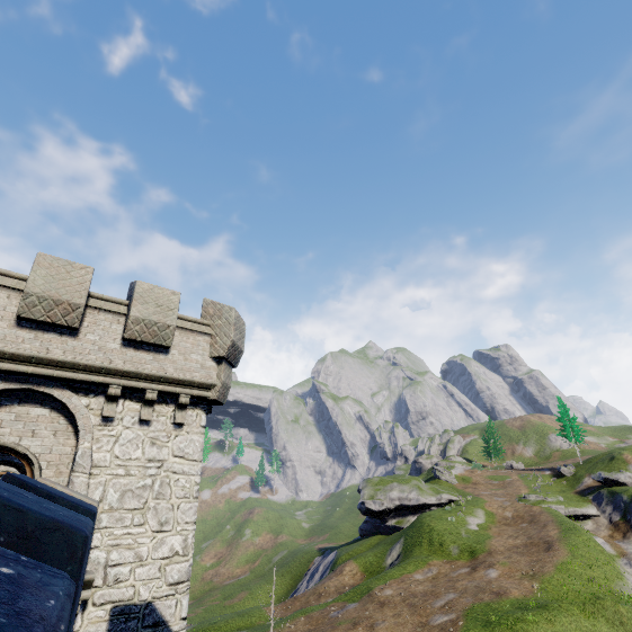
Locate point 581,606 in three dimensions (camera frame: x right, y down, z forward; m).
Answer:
(16.06, 17.71, 22.38)

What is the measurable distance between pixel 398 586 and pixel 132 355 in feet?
104

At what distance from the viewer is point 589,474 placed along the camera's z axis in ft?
173

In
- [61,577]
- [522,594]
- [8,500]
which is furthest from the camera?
[522,594]

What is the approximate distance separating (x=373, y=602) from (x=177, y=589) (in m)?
26.0

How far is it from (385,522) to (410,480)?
21.9 feet

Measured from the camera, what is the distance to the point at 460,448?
80.3 meters

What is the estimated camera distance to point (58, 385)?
919cm

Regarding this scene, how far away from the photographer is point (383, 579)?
1256 inches

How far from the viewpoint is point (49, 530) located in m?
2.56

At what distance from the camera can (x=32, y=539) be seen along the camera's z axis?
8.19ft

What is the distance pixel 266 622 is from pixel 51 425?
117 ft

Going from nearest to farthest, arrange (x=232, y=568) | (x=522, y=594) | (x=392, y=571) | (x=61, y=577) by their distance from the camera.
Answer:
(x=61, y=577) < (x=522, y=594) < (x=392, y=571) < (x=232, y=568)

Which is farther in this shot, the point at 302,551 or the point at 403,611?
the point at 302,551

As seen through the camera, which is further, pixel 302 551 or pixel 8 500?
pixel 302 551

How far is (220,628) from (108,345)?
37229mm

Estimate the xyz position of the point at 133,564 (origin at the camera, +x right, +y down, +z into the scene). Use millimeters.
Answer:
(-4721, 6439, 8930)

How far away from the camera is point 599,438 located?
7872cm

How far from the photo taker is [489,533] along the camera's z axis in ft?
124

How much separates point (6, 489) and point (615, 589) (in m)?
39.4

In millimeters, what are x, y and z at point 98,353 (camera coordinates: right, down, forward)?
(-6076, 1062, 9720)

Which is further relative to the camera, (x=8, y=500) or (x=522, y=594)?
(x=522, y=594)

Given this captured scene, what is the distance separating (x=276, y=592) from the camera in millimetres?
54680
